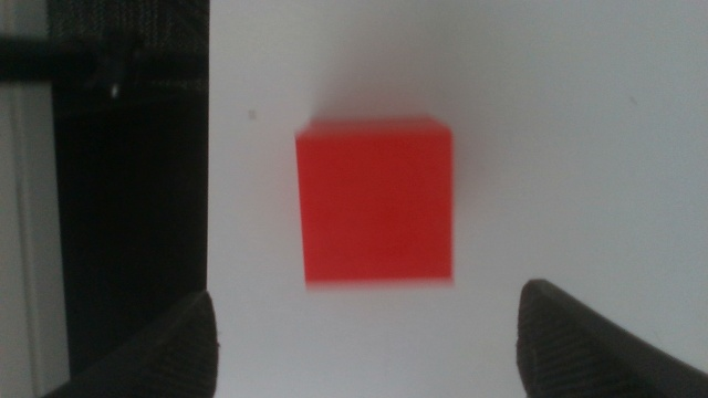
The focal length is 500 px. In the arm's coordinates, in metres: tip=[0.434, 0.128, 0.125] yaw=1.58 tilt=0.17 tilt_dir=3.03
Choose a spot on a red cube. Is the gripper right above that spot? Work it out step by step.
Red cube: pixel (376, 203)
Spot straight below the gripper: (363, 266)
Gap right in the image ≈ 0.005 m
Gap up in the image ≈ 0.021 m
Image right, in the arm's axes = (cos(yaw), sin(yaw)) = (cos(1.58), sin(1.58)) = (-0.009, 1.000)
Image up, in the arm's axes = (-sin(yaw), cos(yaw)) = (-1.000, -0.009)
Move = gap right · image right + gap up · image up = 0.005 · (-0.009, 1.000) + 0.021 · (-1.000, -0.009) = (-0.021, 0.005) m
New position = tip + move = (0.434, 0.128) + (-0.021, 0.005) = (0.413, 0.133) m
Length of the move = √((-0.021)² + 0.005²) = 0.022 m
Lined up (within 0.02 m)? 0.022 ≥ 0.02, so no
